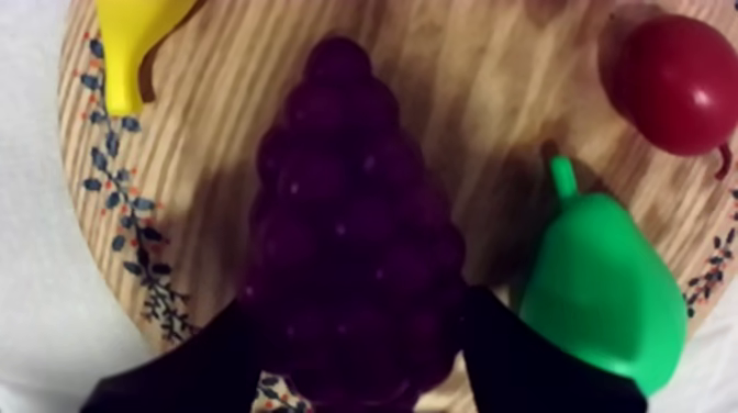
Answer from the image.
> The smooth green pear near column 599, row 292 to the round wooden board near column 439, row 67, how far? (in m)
The distance of the smooth green pear near column 599, row 292 from the round wooden board near column 439, row 67 is about 0.083 metres.
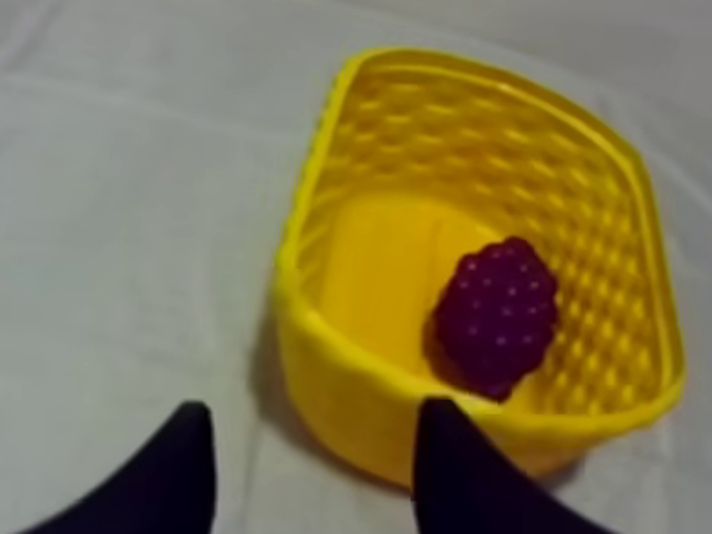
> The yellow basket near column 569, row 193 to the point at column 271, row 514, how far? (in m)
The distance of the yellow basket near column 569, row 193 from the point at column 271, row 514 is about 0.249 metres.
